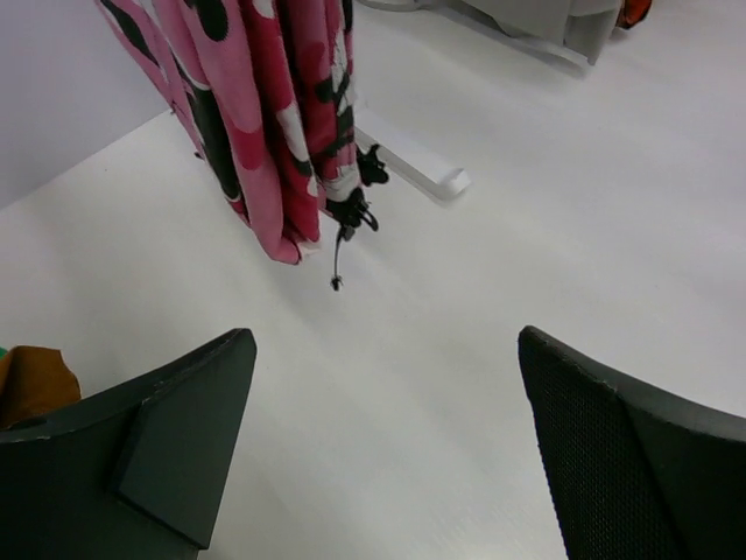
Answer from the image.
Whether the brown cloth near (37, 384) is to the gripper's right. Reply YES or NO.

NO

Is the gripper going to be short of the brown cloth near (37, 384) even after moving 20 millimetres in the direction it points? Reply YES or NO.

YES

